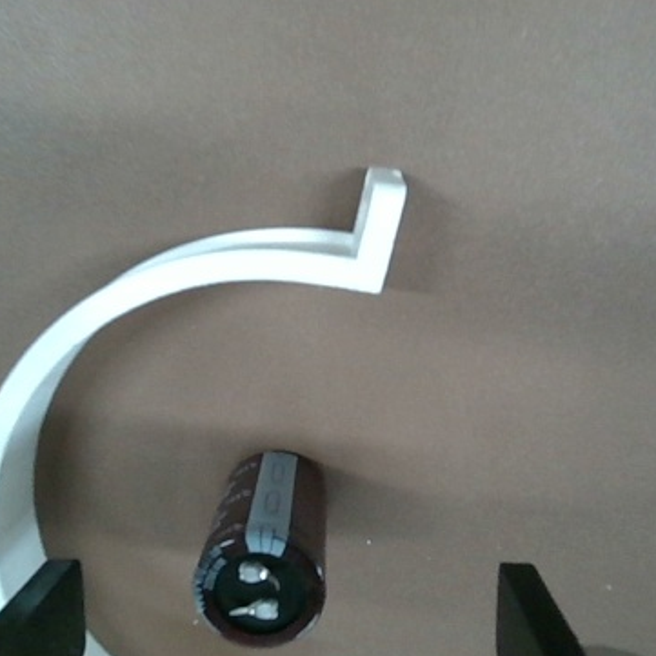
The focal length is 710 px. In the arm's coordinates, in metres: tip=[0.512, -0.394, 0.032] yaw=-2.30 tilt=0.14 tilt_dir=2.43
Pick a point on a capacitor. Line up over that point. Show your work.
Capacitor: pixel (258, 584)
Spot straight below the gripper: (290, 603)
Offset right in the image ≈ -0.006 m
Offset up in the image ≈ 0.011 m
Image right, in the arm's axes = (cos(yaw), sin(yaw)) = (cos(-2.30), sin(-2.30)) = (-0.666, -0.746)
Image up, in the arm's axes = (-sin(yaw), cos(yaw)) = (0.746, -0.666)
Move = offset right × image right + offset up × image up = -0.006 × (-0.666, -0.746) + 0.011 × (0.746, -0.666) = (0.012, -0.003) m
Target = tip + move = (0.512, -0.394) + (0.012, -0.003) = (0.524, -0.397) m
Length of the move = √(0.012² + (-0.003)²) = 0.012 m
Lined up already (within 0.02 m)? 0.012 < 0.02, so yes
